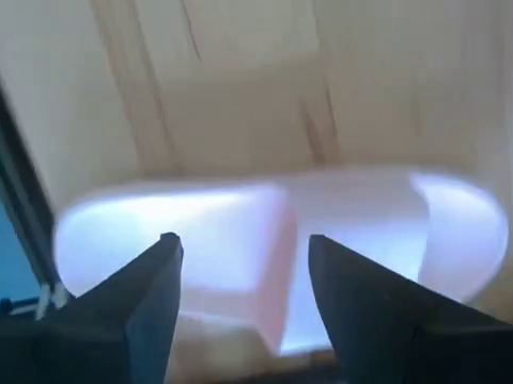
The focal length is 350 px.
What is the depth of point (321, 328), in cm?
17.6
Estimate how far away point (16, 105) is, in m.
0.219
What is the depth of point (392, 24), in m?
0.195
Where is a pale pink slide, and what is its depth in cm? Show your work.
Pixel: (285, 266)
Opposite edges: (277, 177), (288, 352)
Apparent size = sqrt((288 - 277)^2 + (352 - 177)^2) = 175 px
Physical size ≈ 9.0 cm
Distance from the camera = focal length * physical size / apparent size = 350 * 9.0 / 175 = 18.0 cm
